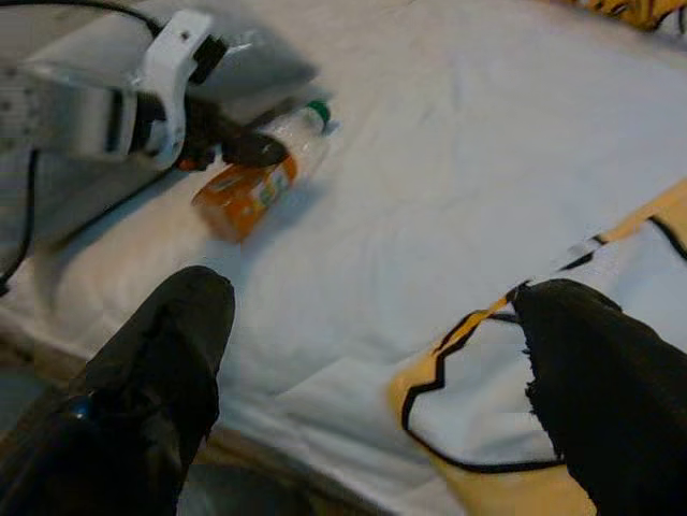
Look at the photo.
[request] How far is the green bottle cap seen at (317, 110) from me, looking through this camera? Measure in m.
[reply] 0.463 m.
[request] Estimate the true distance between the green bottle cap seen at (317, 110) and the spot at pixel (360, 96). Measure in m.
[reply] 0.060 m.
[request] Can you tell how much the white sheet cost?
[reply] No, I can't tell the sheet's price from the photo.
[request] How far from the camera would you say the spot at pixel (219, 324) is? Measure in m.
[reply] 0.091 m.
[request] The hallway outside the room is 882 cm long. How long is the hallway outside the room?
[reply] The hallway is 882 cm long.
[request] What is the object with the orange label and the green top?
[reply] A plastic bottle
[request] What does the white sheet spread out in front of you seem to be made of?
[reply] It seems to be made of fabric.
